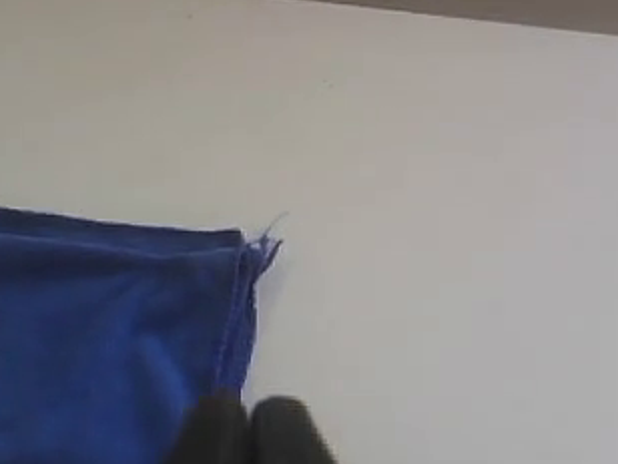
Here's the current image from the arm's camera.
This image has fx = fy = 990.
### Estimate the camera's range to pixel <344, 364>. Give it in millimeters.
approximately 475 mm

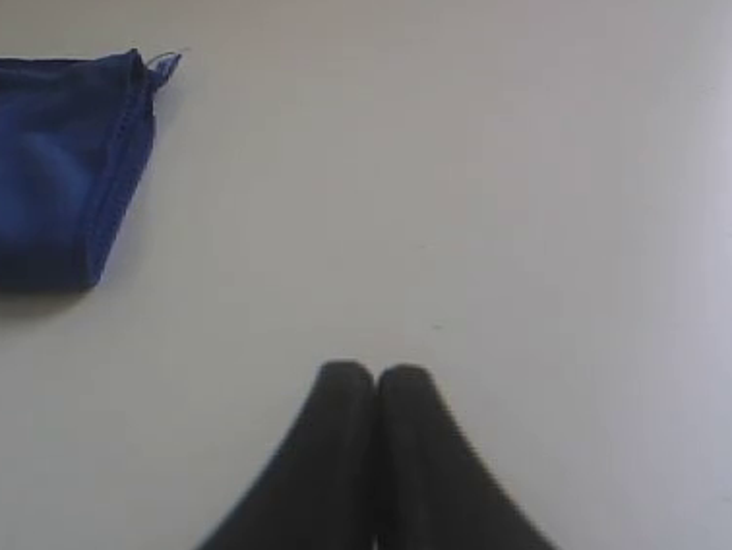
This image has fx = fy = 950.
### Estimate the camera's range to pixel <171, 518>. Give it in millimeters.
approximately 297 mm

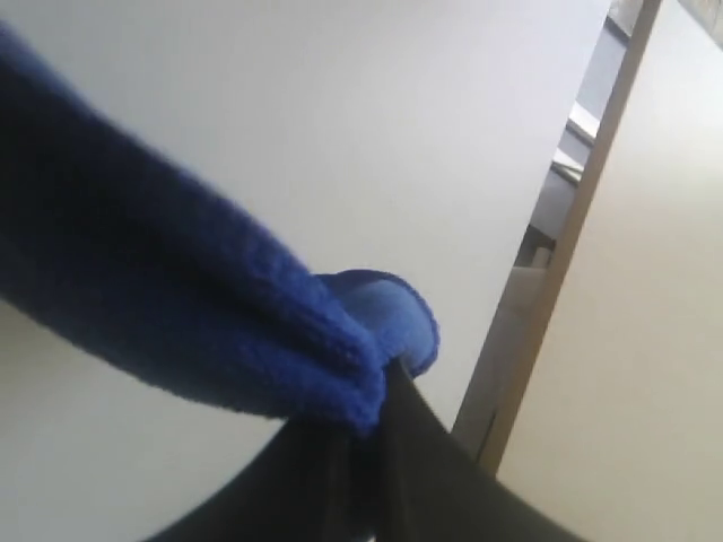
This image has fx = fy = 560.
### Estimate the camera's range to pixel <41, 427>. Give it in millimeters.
approximately 316 mm

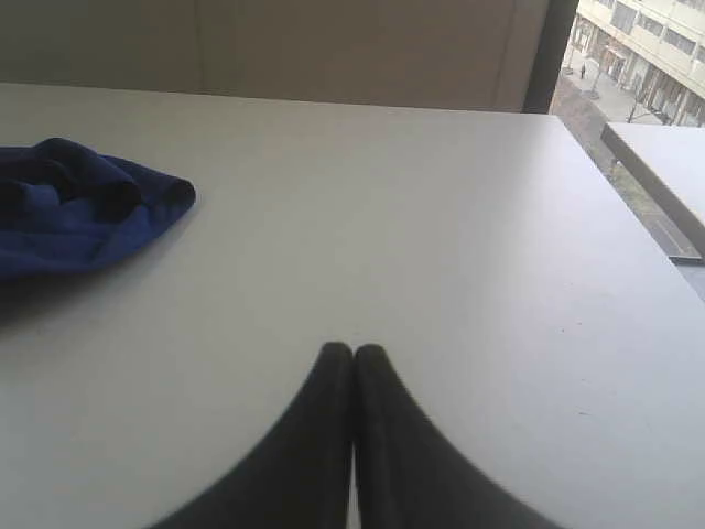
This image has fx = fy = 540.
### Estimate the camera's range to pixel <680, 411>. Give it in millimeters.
approximately 322 mm

